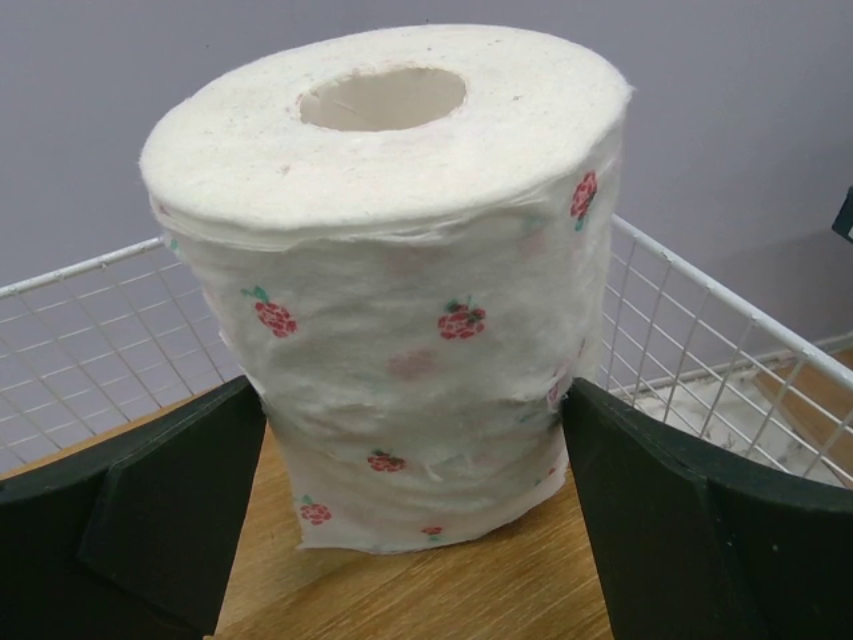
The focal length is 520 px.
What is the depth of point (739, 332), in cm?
67.2
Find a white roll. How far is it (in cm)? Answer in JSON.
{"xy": [387, 203], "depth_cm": 8.0}
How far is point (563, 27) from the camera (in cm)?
38.0
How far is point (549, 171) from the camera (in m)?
0.083
